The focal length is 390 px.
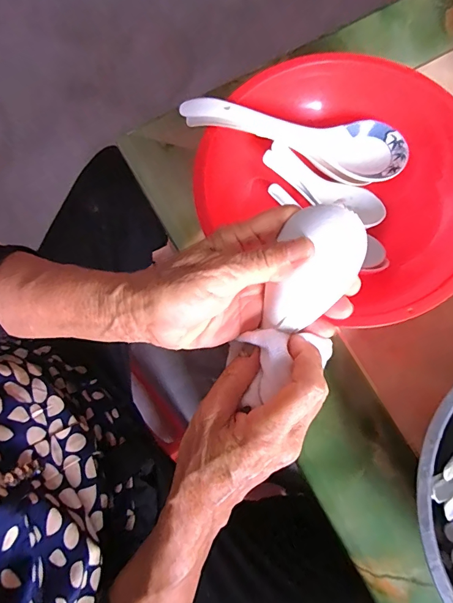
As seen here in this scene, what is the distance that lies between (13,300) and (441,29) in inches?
21.50

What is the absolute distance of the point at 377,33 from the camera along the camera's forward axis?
1.522 feet

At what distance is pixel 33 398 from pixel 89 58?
1328 millimetres

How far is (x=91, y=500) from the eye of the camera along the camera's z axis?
1.068ft

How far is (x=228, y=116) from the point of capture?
345 millimetres

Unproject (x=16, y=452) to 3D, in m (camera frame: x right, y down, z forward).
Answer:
(-0.148, 0.107, 0.278)

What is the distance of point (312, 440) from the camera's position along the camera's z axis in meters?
0.363

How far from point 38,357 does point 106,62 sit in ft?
3.904

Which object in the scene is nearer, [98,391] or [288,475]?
[98,391]

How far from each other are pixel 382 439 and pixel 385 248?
179mm

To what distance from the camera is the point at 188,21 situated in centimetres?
109.3

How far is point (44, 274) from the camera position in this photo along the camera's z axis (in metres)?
0.264

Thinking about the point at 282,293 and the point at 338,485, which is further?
the point at 338,485

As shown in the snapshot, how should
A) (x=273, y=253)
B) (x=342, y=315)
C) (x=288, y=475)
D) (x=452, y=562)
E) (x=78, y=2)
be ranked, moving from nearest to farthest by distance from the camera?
(x=273, y=253)
(x=342, y=315)
(x=452, y=562)
(x=288, y=475)
(x=78, y=2)

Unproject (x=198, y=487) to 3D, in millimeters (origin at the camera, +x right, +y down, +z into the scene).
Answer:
(-17, 112, 237)

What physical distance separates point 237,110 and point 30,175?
1.555 meters

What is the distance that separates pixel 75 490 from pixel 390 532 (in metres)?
0.273

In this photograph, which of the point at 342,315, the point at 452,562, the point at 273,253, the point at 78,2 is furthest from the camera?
the point at 78,2

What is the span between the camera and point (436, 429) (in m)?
0.301

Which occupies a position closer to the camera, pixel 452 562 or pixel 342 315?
pixel 342 315

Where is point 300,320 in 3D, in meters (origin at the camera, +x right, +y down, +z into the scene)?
(0.046, 0.012, 0.246)

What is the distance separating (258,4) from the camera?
3.571 ft

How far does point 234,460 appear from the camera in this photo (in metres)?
0.228
